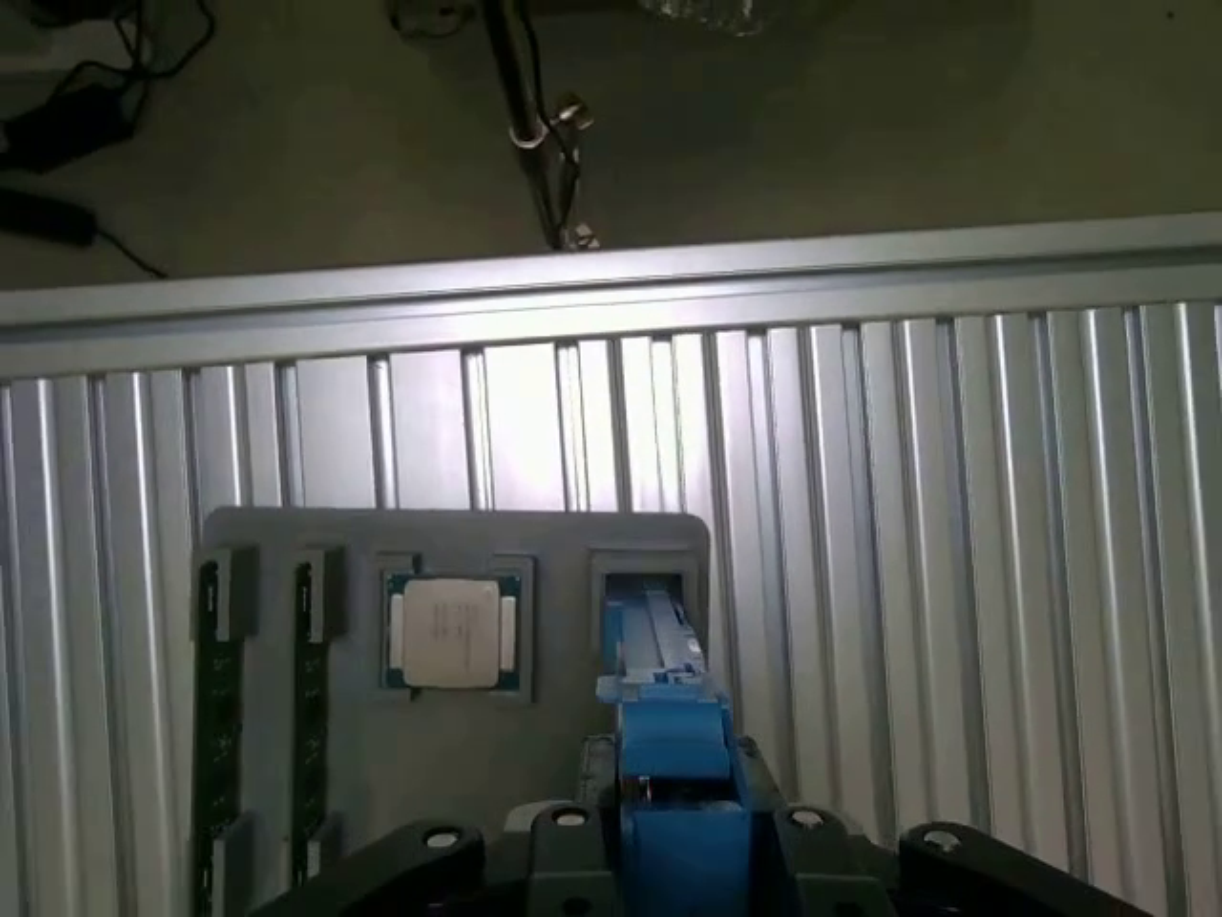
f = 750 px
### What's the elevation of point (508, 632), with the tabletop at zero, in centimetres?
roughly 2.4 cm

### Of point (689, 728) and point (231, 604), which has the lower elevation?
point (231, 604)

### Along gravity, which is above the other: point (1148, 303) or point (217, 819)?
point (217, 819)

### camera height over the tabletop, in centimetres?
roughly 31.3 cm

